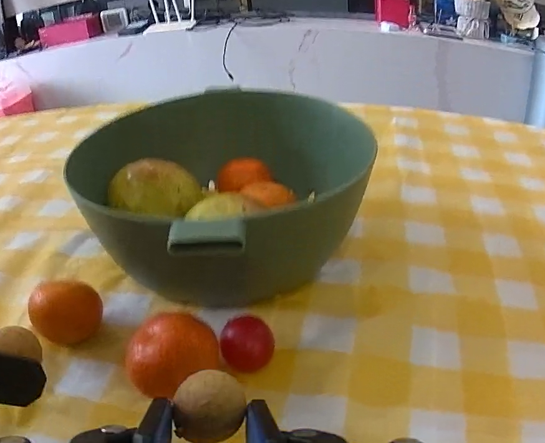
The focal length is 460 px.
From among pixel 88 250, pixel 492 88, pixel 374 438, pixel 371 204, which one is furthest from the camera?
pixel 492 88

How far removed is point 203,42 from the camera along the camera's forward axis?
166.8 cm

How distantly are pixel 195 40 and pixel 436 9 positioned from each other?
0.957 meters

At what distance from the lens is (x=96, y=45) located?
1.713 m

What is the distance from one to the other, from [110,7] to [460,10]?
1465mm

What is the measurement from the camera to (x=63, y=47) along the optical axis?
174.5 cm

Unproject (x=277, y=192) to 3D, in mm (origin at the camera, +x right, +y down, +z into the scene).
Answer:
(3, -20, 317)

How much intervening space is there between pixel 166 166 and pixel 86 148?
0.194ft

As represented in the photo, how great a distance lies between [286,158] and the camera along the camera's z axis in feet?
1.216

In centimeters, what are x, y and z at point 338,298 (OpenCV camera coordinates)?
(4.1, 4.6, 28.0)

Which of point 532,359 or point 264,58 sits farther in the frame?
point 264,58

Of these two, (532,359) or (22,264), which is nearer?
(532,359)

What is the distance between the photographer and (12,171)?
0.468 meters

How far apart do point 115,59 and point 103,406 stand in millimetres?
1783

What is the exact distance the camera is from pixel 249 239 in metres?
0.217

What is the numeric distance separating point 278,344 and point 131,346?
81 mm

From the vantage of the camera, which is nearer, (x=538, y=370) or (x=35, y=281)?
(x=538, y=370)

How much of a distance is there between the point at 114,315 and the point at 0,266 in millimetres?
124

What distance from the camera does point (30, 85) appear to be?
183.9cm

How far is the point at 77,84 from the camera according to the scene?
71.44 inches

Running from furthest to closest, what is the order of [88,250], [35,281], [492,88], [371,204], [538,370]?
1. [492,88]
2. [371,204]
3. [88,250]
4. [35,281]
5. [538,370]

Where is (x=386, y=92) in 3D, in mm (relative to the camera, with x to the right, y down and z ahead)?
(429, -490, 1675)

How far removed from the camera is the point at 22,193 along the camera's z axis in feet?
1.372
